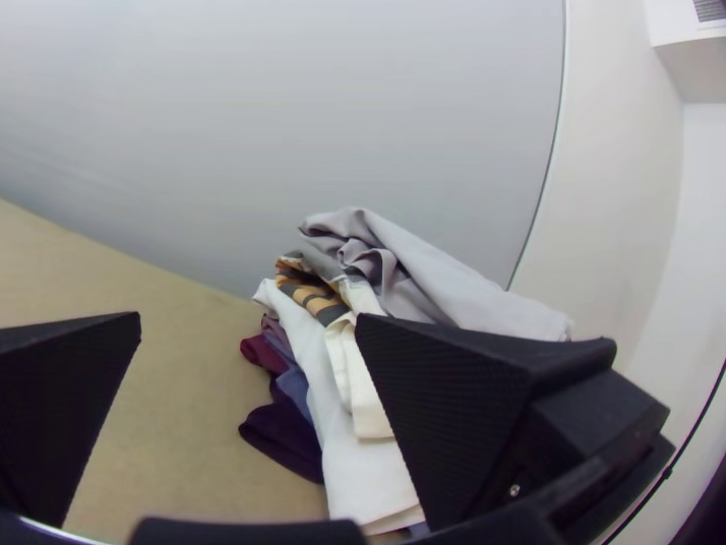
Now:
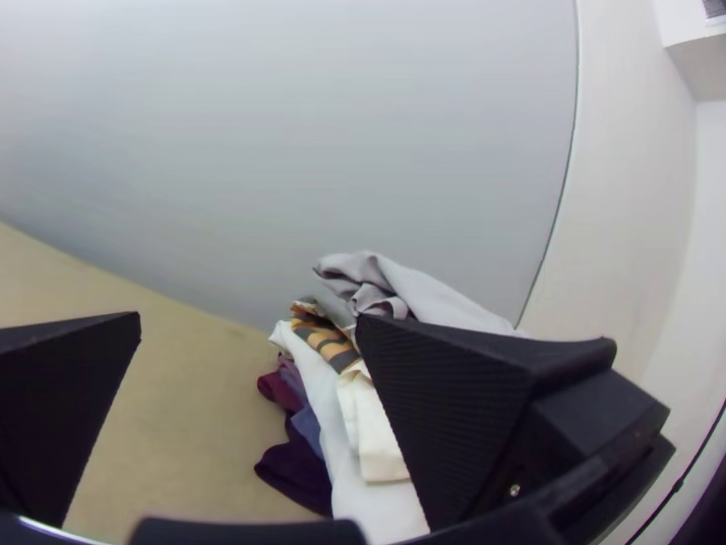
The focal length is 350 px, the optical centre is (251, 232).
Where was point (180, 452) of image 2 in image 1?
[161, 411]
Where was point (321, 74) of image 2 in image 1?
[309, 47]
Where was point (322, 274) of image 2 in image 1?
[308, 231]
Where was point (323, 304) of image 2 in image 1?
[309, 258]
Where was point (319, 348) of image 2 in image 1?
[305, 303]
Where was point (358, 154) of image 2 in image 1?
[344, 125]
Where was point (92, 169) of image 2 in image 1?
[77, 137]
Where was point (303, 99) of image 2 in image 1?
[290, 70]
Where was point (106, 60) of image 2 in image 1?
[96, 30]
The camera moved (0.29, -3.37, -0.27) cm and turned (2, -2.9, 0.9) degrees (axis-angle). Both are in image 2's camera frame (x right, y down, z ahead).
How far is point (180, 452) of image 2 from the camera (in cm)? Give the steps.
Same point in image 1: (161, 411)
Lens distortion: too large to triangulate
Depth ≈ 25.8 cm
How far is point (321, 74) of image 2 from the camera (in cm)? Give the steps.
Same point in image 1: (309, 47)
Lens distortion: too large to triangulate
Depth ≈ 55.4 cm
